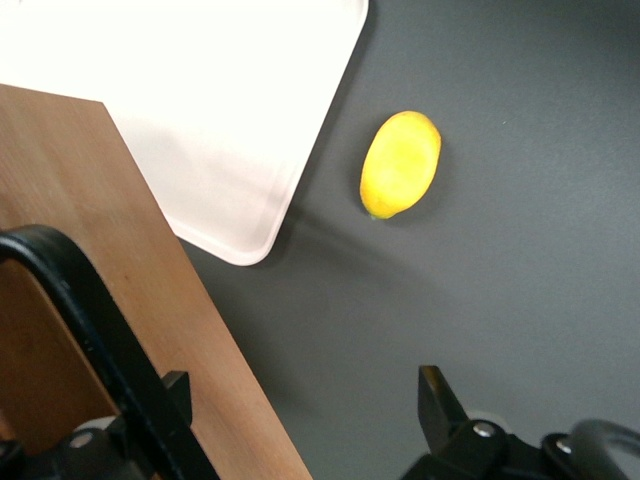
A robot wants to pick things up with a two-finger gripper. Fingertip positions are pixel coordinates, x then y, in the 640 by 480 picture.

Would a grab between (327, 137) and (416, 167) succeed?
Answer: No

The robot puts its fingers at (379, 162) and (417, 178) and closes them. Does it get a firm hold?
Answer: No

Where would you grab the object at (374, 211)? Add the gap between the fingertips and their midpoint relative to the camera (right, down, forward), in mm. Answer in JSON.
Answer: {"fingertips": [[356, 152], [442, 183]], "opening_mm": 73, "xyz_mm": [60, -59, 313]}

